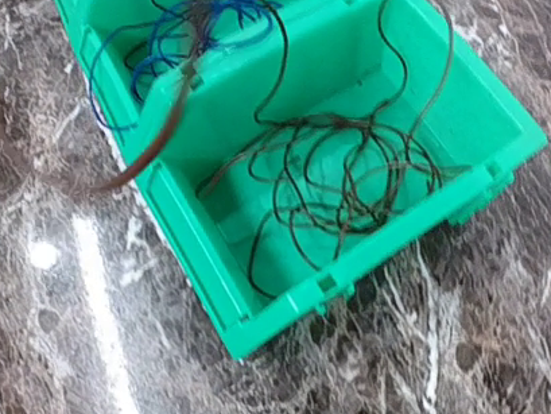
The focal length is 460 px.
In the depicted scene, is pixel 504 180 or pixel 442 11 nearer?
pixel 504 180

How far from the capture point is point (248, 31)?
222 mm

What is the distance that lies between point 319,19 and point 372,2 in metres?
0.031

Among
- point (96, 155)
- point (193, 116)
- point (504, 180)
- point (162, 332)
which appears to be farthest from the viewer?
point (96, 155)

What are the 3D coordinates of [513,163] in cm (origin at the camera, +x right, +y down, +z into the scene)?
(10.5, -2.0, 18.5)

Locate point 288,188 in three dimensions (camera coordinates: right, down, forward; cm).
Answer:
(0.8, -1.1, 27.4)

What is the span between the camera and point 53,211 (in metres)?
0.292

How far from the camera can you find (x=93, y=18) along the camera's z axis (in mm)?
282

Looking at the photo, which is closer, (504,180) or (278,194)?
(504,180)

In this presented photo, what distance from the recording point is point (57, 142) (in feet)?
1.013

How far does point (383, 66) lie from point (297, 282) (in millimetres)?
146

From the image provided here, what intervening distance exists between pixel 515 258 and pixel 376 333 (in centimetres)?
9.5

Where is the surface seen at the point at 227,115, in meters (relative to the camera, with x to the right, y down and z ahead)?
(-0.027, -0.050, 0.250)

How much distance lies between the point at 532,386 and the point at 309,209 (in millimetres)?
169

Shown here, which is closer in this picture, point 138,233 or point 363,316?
point 363,316

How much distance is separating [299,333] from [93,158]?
0.591ft

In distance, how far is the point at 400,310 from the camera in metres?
0.247

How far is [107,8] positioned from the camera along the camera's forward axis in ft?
0.933

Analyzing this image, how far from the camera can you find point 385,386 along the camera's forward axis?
0.771ft

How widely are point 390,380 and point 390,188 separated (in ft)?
0.364

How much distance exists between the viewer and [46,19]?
13.89 inches

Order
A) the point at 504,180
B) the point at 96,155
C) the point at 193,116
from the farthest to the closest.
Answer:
the point at 96,155 → the point at 193,116 → the point at 504,180

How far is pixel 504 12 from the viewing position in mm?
302
